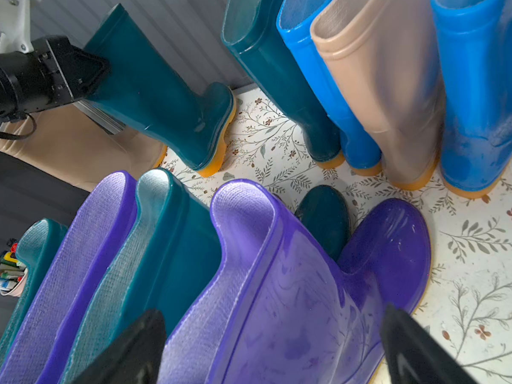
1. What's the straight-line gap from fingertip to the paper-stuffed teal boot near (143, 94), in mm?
432 mm.
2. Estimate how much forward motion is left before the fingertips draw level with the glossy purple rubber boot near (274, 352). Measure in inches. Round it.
1 in.
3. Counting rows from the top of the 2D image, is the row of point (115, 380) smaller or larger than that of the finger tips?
Larger.
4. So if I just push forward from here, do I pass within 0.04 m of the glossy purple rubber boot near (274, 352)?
No.
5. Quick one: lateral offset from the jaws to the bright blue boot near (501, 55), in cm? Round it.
14 cm to the right.
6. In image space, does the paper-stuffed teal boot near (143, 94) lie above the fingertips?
Yes.
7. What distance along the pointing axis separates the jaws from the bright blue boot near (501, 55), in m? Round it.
0.13 m.
